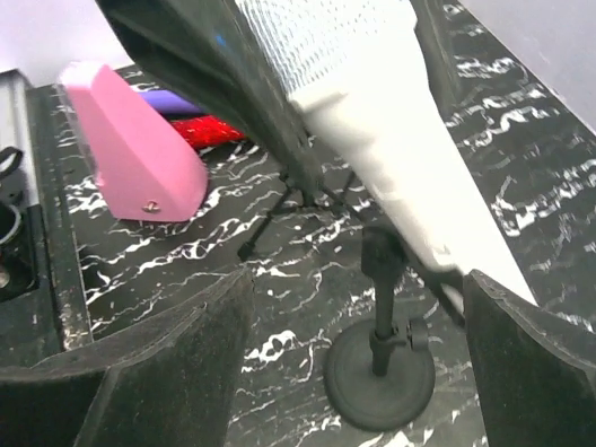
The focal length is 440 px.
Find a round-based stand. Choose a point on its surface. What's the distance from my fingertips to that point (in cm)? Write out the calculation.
Where the fingertips would meet: pixel (357, 280), depth ~ 14.9 cm
Round-based stand: pixel (375, 403), depth ~ 44.9 cm
Ahead = object depth - fingertip depth = 44.9 - 14.9 = 30.0 cm
Right of the fingertips ~ 1.5 cm
Down from the fingertips ~ 16.6 cm
Straight-line distance = sqrt(ahead**2 + right**2 + down**2) = sqrt(30.0**2 + 1.5**2 + 16.6**2) = 34.3 cm
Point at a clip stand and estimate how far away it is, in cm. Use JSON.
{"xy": [379, 374], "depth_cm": 45.4}
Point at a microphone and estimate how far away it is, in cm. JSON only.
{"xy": [332, 27], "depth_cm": 11.4}
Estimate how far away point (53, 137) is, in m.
0.644
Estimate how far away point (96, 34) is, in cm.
70.9
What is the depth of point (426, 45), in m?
0.137
